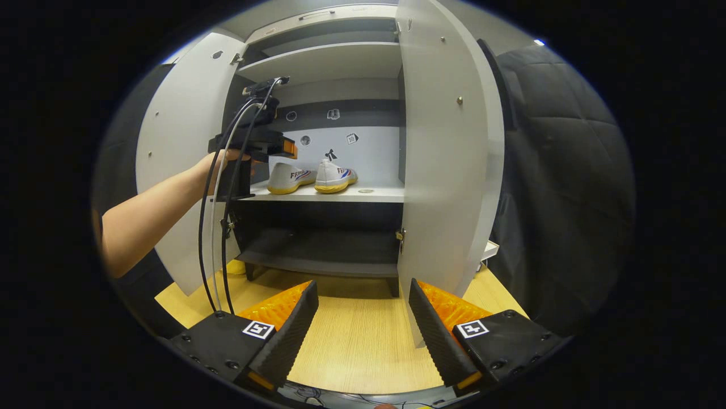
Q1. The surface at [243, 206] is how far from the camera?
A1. In camera coordinates, the surface at [243, 206] has a depth of 18.3 in.

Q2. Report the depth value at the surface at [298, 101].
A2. The scene depth at the surface at [298, 101] is 20.4 in.

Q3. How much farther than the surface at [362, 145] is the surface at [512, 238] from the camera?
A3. The additional distance from the camera to the surface at [512, 238], beyond the surface at [362, 145], is 5.4 in.

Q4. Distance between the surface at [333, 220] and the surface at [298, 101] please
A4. Measured point to point, the surface at [333, 220] and the surface at [298, 101] are 20.3 in apart.

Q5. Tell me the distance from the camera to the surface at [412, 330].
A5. The z-distance from the camera to the surface at [412, 330] is 12.3 in.

